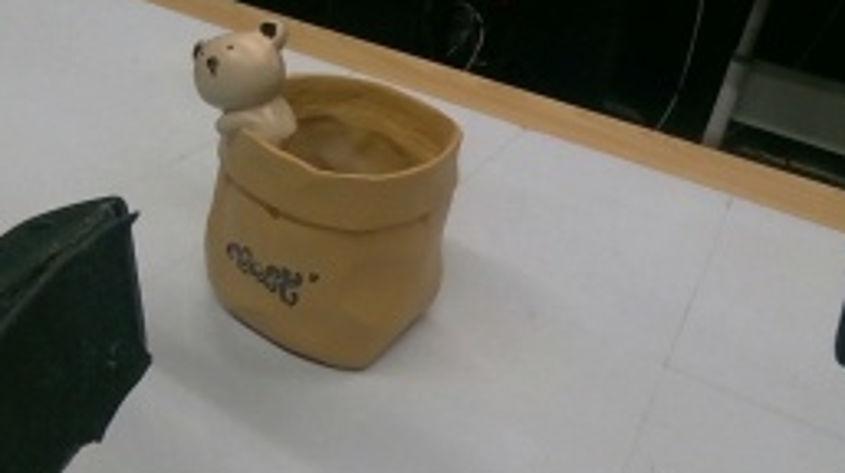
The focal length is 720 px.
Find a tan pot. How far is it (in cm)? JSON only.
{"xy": [330, 218], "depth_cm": 21.0}
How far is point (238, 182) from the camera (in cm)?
22.3
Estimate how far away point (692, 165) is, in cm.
44.9
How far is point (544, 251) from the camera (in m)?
0.32
